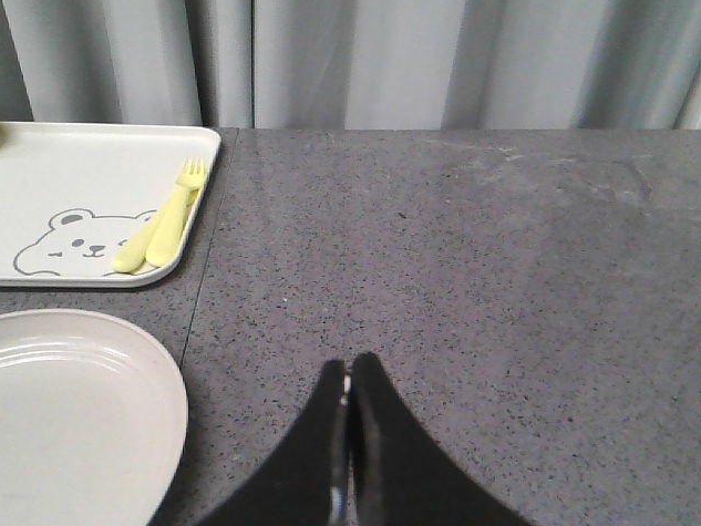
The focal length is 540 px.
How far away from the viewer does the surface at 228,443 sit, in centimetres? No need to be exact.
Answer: ~31 centimetres
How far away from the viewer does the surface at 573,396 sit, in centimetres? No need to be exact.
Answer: ~35 centimetres
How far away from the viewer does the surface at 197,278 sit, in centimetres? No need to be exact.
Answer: ~42 centimetres
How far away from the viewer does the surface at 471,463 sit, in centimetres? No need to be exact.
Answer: ~31 centimetres
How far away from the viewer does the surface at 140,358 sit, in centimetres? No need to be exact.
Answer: ~34 centimetres
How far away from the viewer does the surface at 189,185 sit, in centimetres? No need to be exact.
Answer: ~50 centimetres
